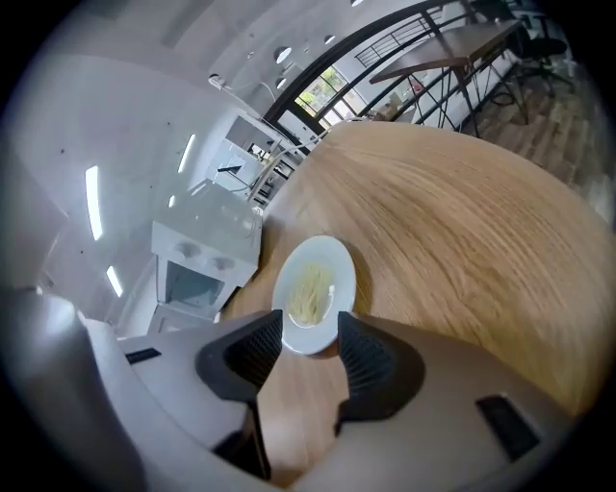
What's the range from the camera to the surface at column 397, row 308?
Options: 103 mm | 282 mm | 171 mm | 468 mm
103 mm
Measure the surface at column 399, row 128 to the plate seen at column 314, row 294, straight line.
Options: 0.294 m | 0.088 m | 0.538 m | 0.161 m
0.294 m
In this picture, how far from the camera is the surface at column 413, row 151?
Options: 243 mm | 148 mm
148 mm
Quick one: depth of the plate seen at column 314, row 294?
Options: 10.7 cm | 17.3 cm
17.3 cm
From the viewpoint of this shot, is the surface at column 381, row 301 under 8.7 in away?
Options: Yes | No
Yes
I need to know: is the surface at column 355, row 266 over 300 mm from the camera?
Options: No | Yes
No
